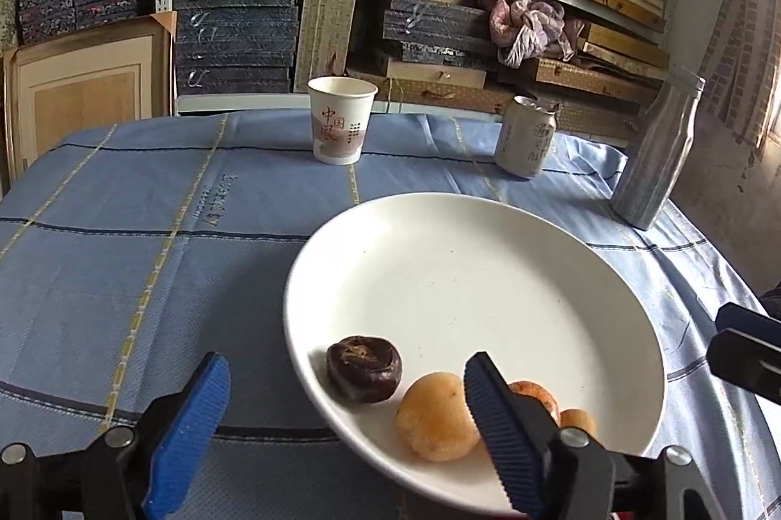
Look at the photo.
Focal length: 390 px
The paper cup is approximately 2 inches in width.
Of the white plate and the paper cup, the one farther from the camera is the paper cup.
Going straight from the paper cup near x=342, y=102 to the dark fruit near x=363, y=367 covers 11 inches.
